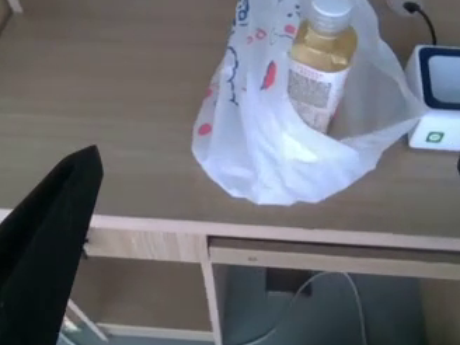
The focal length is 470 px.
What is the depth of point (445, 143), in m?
0.530
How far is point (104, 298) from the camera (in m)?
1.046
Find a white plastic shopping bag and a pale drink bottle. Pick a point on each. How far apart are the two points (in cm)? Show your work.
White plastic shopping bag: at (278, 112), depth ≈ 41.2 cm
Pale drink bottle: at (317, 59), depth ≈ 44.0 cm
Offset in the image plane ≈ 6.8 cm
Depth offset = 44.0 - 41.2 = 2.8 cm
Total distance = sqrt(offset in the image plane^2 + depth offset^2) = sqrt(6.8^2 + 2.8^2) = 7.4 cm
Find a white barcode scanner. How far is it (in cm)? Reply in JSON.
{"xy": [455, 93], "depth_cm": 51.6}
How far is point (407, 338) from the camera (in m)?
1.112
